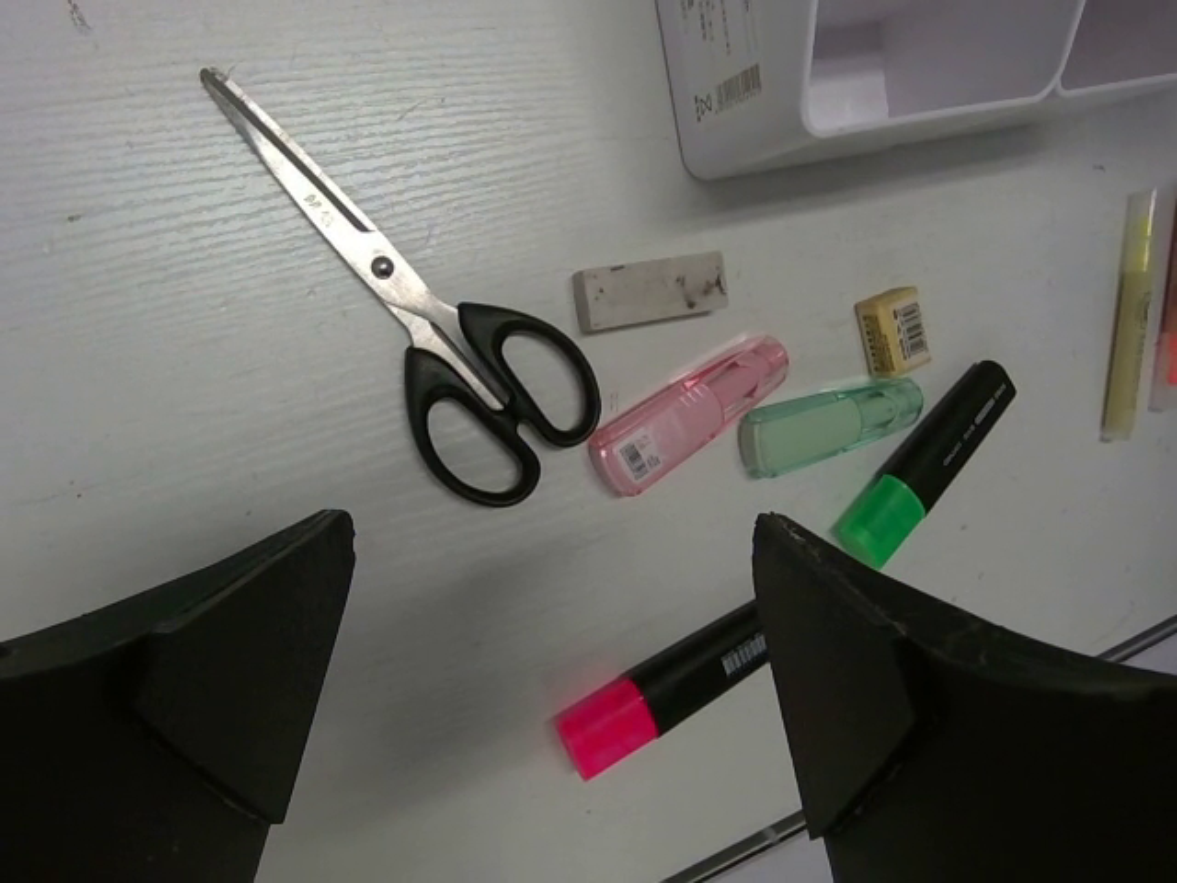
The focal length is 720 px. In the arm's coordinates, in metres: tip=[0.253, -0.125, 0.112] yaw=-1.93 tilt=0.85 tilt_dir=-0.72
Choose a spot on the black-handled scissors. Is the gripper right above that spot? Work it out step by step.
Black-handled scissors: pixel (455, 363)
Where the gripper would land: (451, 469)
Gap right in the image ≈ 0.003 m
Gap up in the image ≈ 0.035 m
Image right, in the arm's axes = (cos(yaw), sin(yaw)) = (cos(-1.93), sin(-1.93)) = (-0.352, -0.936)
Image up, in the arm's axes = (-sin(yaw), cos(yaw)) = (0.936, -0.352)
Move = gap right × image right + gap up × image up = 0.003 × (-0.352, -0.936) + 0.035 × (0.936, -0.352) = (0.032, -0.015) m
Goal = tip + move = (0.253, -0.125) + (0.032, -0.015) = (0.285, -0.140) m
Length of the move = √(0.032² + (-0.015)²) = 0.035 m
Lined up (within 0.02 m)? 0.035 ≥ 0.02, so no
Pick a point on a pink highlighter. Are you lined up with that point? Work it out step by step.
Pink highlighter: pixel (681, 418)
Where the gripper would land: (451, 469)
Gap right in the image ≈ 0.082 m
Gap up in the image ≈ 0.016 m
Image right, in the arm's axes = (cos(yaw), sin(yaw)) = (cos(-1.93), sin(-1.93)) = (-0.352, -0.936)
Image up, in the arm's axes = (-sin(yaw), cos(yaw)) = (0.936, -0.352)
Move = gap right × image right + gap up × image up = 0.082 × (-0.352, -0.936) + 0.016 × (0.936, -0.352) = (-0.014, -0.082) m
Goal = tip + move = (0.253, -0.125) + (-0.014, -0.082) = (0.239, -0.207) m
Length of the move = √((-0.014)² + (-0.082)²) = 0.083 m
Lined up (within 0.02 m)? 0.083 ≥ 0.02, so no
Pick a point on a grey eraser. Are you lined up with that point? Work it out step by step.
Grey eraser: pixel (622, 295)
Where the gripper would land: (451, 469)
Gap right in the image ≈ 0.058 m
Gap up in the image ≈ 0.058 m
Image right, in the arm's axes = (cos(yaw), sin(yaw)) = (cos(-1.93), sin(-1.93)) = (-0.352, -0.936)
Image up, in the arm's axes = (-sin(yaw), cos(yaw)) = (0.936, -0.352)
Move = gap right × image right + gap up × image up = 0.058 × (-0.352, -0.936) + 0.058 × (0.936, -0.352) = (0.034, -0.075) m
Goal = tip + move = (0.253, -0.125) + (0.034, -0.075) = (0.287, -0.200) m
Length of the move = √(0.034² + (-0.075)²) = 0.082 m
Lined up (within 0.02 m)? 0.082 ≥ 0.02, so no
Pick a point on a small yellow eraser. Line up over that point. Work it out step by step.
Small yellow eraser: pixel (889, 317)
Where the gripper would land: (451, 469)
Gap right in the image ≈ 0.174 m
Gap up in the image ≈ 0.054 m
Image right, in the arm's axes = (cos(yaw), sin(yaw)) = (cos(-1.93), sin(-1.93)) = (-0.352, -0.936)
Image up, in the arm's axes = (-sin(yaw), cos(yaw)) = (0.936, -0.352)
Move = gap right × image right + gap up × image up = 0.174 × (-0.352, -0.936) + 0.054 × (0.936, -0.352) = (-0.011, -0.182) m
Goal = tip + move = (0.253, -0.125) + (-0.011, -0.182) = (0.242, -0.307) m
Length of the move = √((-0.011)² + (-0.182)²) = 0.182 m
Lined up before moving (within 0.02 m)? 0.182 ≥ 0.02, so no
